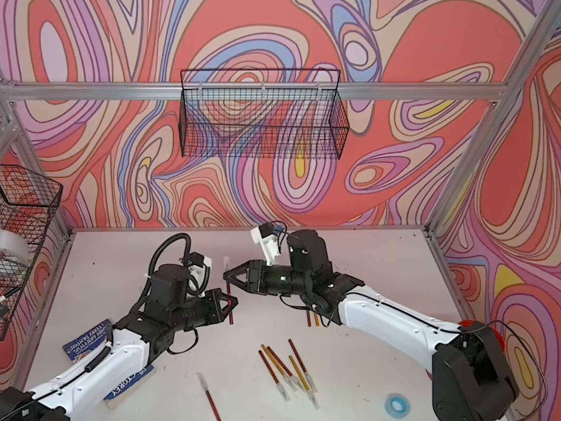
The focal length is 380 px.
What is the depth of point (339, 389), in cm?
89.8
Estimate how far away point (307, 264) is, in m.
0.681
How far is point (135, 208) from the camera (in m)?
1.201
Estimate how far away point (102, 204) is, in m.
1.188
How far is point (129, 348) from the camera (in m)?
0.568
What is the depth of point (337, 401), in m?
0.882
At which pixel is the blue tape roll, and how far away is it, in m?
(395, 403), 0.870 m
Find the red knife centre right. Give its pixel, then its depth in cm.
(310, 381), 90.6 cm
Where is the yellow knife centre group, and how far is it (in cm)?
(263, 346), 96.6 cm
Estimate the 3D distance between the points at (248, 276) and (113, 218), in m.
0.639
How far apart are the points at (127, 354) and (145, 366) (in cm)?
5.2
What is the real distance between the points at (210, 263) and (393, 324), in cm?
37.2
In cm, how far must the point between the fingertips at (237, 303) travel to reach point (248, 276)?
8.4
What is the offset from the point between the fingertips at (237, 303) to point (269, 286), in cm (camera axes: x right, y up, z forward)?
6.3, 3.9, -7.6
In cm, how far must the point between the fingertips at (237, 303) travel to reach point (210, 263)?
10.8
